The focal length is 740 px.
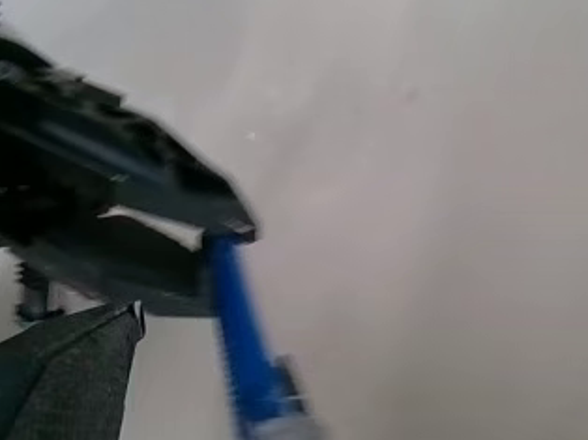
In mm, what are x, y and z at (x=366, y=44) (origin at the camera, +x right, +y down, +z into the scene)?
(26, -62, 264)

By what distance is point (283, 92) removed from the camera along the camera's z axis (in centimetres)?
27.6

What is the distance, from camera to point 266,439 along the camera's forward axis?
11.5cm

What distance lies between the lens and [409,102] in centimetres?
24.5

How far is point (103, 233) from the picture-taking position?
0.177m

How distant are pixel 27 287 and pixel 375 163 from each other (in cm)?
11.2

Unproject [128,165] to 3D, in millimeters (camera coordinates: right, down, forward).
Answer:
(-35, -11, 163)

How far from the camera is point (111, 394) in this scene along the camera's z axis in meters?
0.093

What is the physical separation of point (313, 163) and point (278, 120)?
0.087ft

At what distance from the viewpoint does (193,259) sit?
168 mm

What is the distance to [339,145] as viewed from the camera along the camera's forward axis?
25.3 centimetres

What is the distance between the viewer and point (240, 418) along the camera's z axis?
0.124 meters

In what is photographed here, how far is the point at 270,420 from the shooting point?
119 mm

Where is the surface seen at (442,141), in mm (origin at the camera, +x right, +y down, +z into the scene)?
(47, -25, 232)
